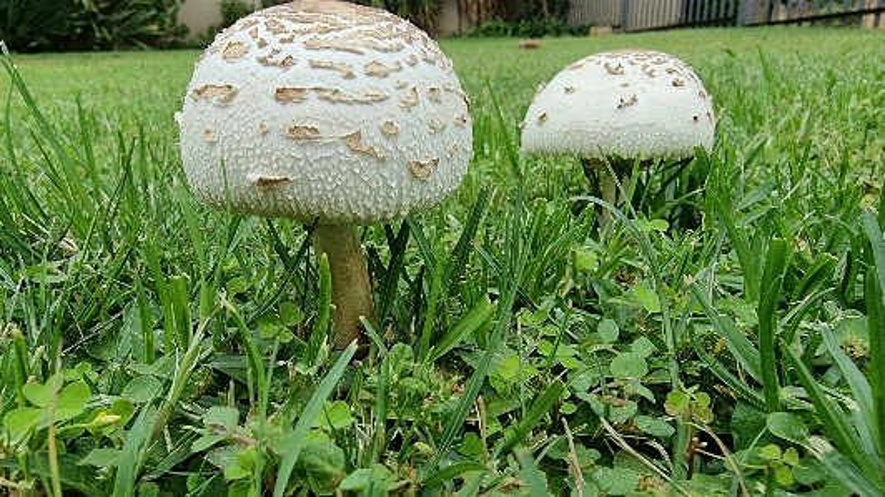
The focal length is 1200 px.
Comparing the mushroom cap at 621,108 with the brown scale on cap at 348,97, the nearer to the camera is the brown scale on cap.
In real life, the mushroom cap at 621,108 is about 0.086 metres long.
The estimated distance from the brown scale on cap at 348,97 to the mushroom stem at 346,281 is 0.084 metres.
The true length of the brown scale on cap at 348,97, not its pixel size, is 0.024 metres.
